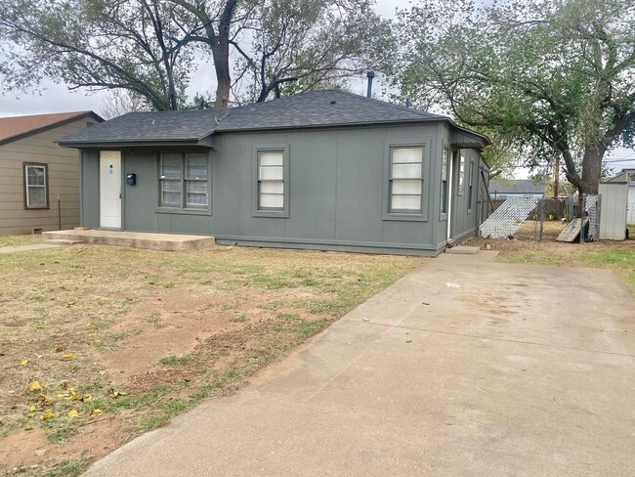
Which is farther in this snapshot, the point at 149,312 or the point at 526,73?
the point at 526,73

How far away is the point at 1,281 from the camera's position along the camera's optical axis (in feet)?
23.4

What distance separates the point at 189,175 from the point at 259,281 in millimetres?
6072

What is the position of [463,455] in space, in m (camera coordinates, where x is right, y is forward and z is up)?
(0.77, 2.60, -1.14)

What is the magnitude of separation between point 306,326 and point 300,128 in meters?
7.19

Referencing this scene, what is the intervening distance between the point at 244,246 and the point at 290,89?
1360cm

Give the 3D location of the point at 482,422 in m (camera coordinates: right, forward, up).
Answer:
(1.00, 2.97, -1.11)

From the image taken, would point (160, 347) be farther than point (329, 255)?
No

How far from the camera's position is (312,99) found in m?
13.0

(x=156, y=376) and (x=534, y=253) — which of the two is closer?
(x=156, y=376)

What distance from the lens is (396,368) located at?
387 centimetres

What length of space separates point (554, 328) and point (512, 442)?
2670mm

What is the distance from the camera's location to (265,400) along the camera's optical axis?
128 inches

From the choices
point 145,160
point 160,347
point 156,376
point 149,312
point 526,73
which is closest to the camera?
point 156,376

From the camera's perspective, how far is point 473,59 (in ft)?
55.6

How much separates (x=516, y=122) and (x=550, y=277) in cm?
982

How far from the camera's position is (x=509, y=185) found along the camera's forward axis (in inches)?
2509

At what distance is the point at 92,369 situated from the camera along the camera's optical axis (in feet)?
12.3

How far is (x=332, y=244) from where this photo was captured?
11.3 metres

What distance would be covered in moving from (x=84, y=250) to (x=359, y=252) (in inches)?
239

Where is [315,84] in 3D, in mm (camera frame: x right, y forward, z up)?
(-113, 22750, 7122)

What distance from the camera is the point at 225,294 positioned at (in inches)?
257

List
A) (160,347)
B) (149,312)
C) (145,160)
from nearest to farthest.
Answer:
(160,347) < (149,312) < (145,160)
